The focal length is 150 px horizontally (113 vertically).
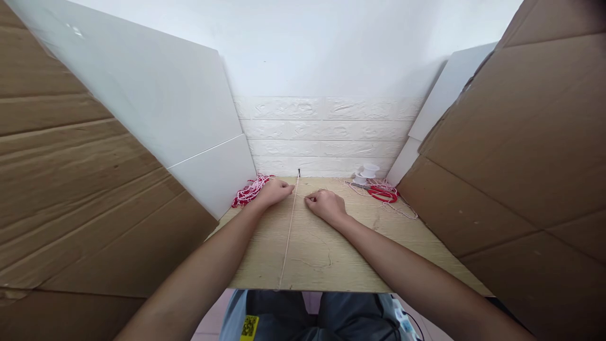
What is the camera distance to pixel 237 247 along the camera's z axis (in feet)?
0.92

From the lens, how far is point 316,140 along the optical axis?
461 mm

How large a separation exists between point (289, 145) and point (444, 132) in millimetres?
382

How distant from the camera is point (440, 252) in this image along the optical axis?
0.31 m

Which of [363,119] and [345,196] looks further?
[345,196]

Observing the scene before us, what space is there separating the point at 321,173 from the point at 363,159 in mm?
162

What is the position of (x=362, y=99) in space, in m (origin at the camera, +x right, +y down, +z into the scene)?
(0.140, -0.238, 0.375)

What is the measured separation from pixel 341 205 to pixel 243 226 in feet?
0.76

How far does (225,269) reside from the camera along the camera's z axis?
0.25 m

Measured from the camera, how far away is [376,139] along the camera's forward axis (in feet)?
1.51

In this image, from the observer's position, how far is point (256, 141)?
472 mm

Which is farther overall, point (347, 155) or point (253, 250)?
point (347, 155)

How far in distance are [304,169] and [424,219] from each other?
393 mm

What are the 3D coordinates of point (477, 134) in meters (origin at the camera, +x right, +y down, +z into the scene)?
(0.300, -0.083, 0.261)

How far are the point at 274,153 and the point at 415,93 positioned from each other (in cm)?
43.7

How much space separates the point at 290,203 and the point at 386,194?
305 millimetres

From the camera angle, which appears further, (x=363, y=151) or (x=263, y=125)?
(x=363, y=151)

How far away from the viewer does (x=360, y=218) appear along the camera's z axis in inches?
15.51

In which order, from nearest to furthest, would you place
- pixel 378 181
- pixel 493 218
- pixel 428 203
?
pixel 493 218
pixel 428 203
pixel 378 181

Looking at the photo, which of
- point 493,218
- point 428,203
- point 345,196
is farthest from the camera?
point 345,196

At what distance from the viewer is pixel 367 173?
20.17 inches

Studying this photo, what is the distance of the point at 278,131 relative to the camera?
0.44 meters

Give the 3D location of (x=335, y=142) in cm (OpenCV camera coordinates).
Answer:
(8.9, -11.7, 46.4)
